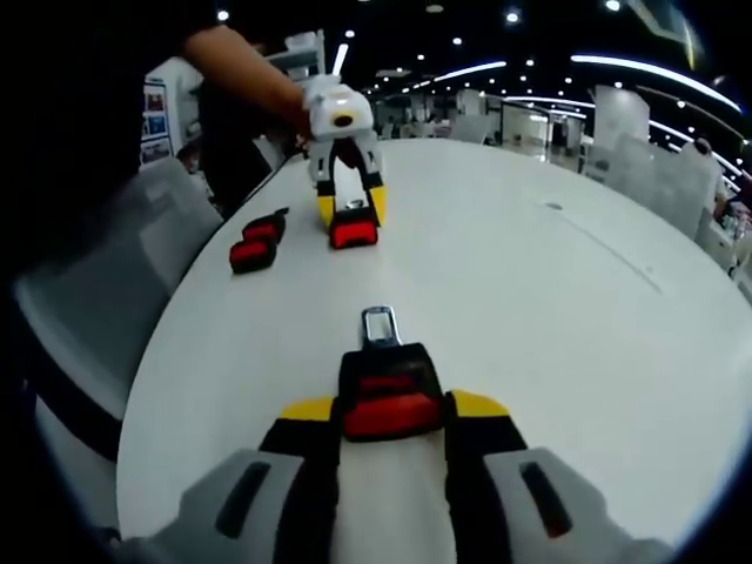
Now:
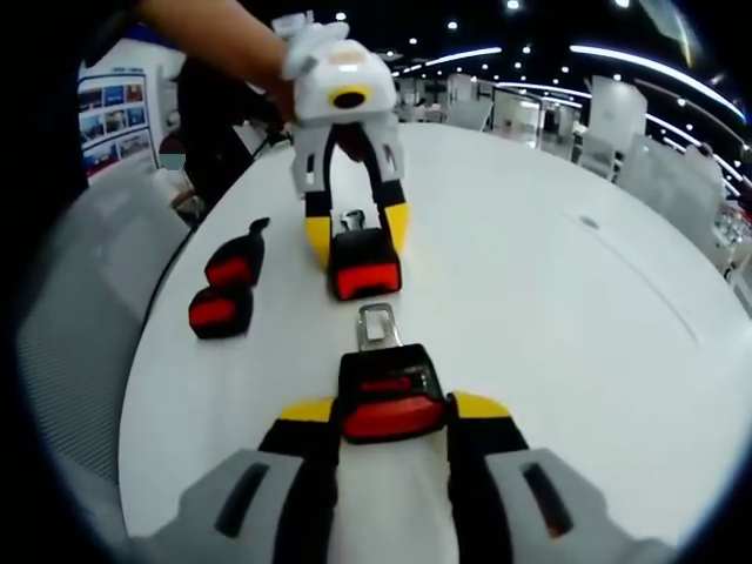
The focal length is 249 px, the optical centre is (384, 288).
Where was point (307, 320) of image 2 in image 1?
[313, 260]
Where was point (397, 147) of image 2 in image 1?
[376, 152]
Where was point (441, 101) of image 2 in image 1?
[450, 117]
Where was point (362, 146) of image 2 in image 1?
[354, 152]
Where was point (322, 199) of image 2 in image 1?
[328, 185]
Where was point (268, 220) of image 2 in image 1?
[288, 209]
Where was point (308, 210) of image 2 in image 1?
[319, 194]
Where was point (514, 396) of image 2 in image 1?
[451, 298]
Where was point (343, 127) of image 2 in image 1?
[341, 140]
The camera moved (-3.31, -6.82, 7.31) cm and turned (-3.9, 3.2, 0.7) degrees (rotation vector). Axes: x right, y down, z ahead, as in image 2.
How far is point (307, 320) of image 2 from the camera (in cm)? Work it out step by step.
Same point in image 1: (313, 260)
Lens distortion: small
Without the rotation = (313, 260) rotated by (3.9, -3.2, -0.7) degrees = (296, 243)
Shift in y = 243 - 320 = -77 px
Pixels from centre = 243 - 288 = -45 px
Depth = (focal length * move down - pixels from centre * move ahead) / shift = (249 * (-6.82) - (-45) * 7.31) / (-77) = (-1698.18 - (-328.95)) / (-77) = -1369.23 / (-77) = 17.8 cm
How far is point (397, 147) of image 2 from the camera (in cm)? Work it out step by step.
Same point in image 1: (376, 152)
Lens distortion: too large to triangulate
Estimated depth ~ 18.8 cm
